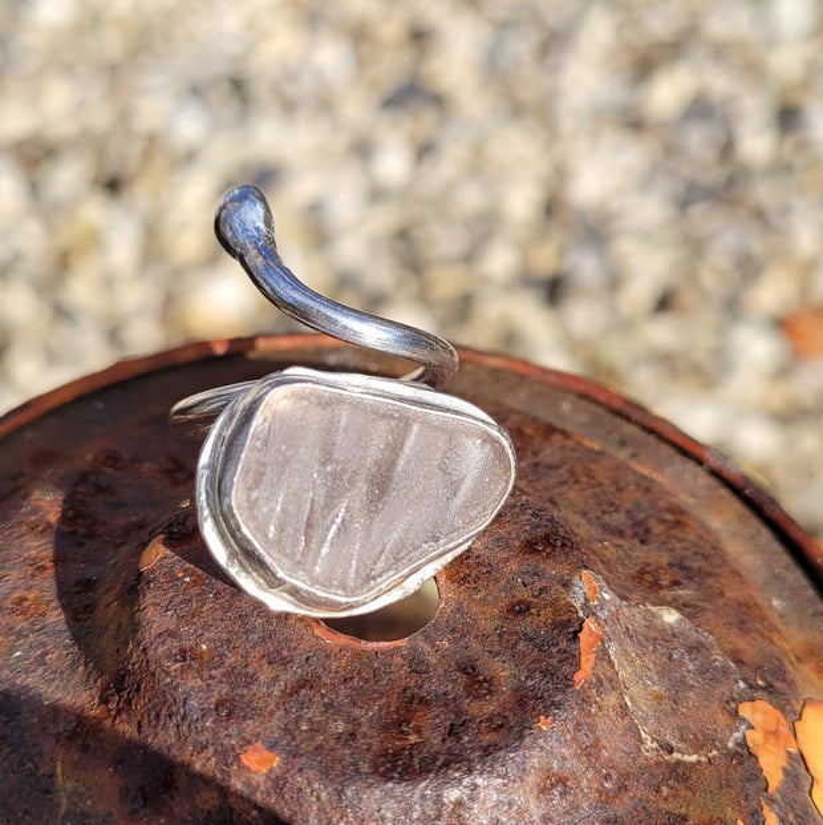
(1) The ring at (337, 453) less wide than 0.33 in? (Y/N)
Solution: N
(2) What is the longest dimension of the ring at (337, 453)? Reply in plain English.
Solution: 1.1 in, roughly.
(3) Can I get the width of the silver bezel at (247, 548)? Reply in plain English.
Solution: 0.8 in, roughly.
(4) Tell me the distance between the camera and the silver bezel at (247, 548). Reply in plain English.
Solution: Somewhere near 3.7 in.
